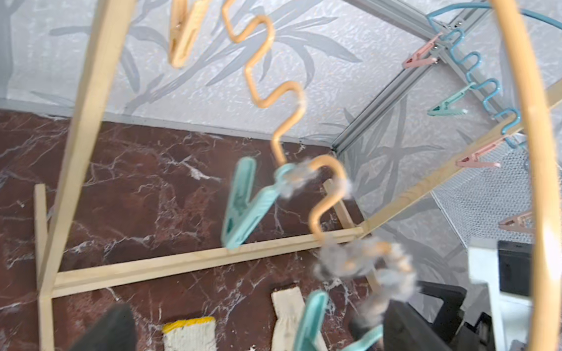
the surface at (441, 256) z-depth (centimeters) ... 81
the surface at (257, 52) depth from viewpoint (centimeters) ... 58
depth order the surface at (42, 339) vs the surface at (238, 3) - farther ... surface at (238, 3)
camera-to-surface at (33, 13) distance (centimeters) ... 42
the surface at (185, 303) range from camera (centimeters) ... 51
